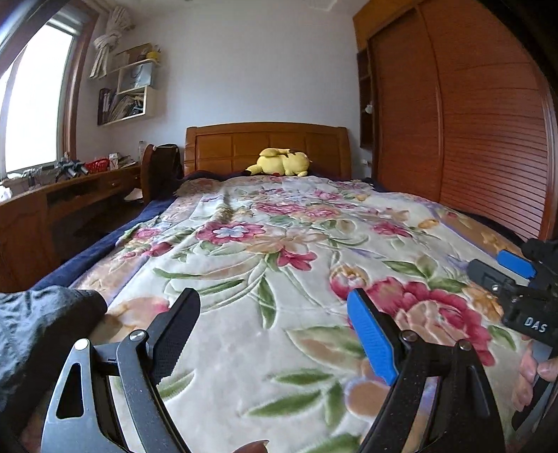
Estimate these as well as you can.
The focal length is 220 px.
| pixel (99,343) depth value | 0.195 m |
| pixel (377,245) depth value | 0.540 m |
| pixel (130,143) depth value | 1.558 m |
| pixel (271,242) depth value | 0.564 m |
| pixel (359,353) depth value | 0.228 m |
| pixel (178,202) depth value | 1.031 m |
